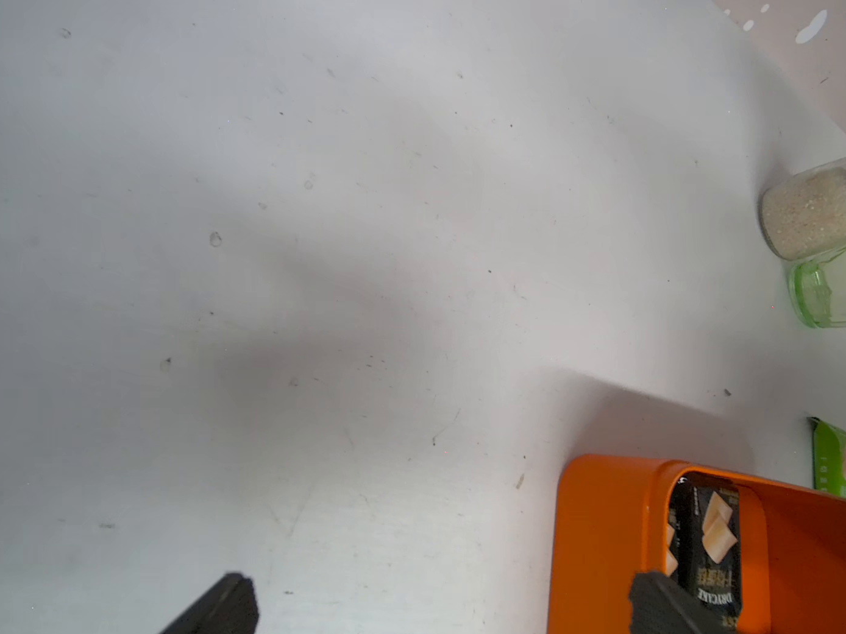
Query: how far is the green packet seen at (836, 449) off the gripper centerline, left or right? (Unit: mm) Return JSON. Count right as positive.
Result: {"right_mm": 304}
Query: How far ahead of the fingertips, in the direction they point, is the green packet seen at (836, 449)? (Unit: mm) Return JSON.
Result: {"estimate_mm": 191}
